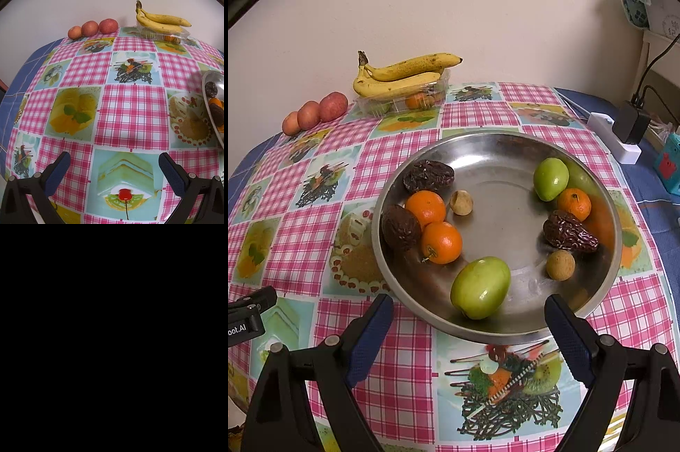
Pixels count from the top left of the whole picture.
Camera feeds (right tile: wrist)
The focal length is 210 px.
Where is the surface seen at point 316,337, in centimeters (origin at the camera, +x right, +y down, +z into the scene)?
(-13.8, 10.6, 15.7)

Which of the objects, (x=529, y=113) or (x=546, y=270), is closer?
(x=546, y=270)

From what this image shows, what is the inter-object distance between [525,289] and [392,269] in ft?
0.368

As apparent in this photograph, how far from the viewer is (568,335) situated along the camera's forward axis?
0.236ft

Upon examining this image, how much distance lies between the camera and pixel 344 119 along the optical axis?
0.416m

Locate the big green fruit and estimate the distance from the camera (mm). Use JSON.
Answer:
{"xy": [481, 288], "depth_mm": 141}

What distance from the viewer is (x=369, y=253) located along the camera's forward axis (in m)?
0.205

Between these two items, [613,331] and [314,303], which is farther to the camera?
[314,303]

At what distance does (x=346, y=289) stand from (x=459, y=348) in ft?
0.399

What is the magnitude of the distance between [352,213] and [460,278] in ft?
0.539

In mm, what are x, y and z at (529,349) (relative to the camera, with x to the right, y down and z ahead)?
(58, 95, 137)

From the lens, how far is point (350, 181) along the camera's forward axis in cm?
27.2

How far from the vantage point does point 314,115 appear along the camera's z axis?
0.405 metres

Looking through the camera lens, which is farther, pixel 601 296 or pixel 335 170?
pixel 335 170

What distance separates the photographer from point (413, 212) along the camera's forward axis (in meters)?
0.189

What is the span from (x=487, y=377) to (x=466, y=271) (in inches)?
3.32

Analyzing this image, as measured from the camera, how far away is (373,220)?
0.186 meters

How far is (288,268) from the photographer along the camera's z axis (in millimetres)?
204

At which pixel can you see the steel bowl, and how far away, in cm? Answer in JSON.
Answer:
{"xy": [606, 222], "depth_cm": 16.8}
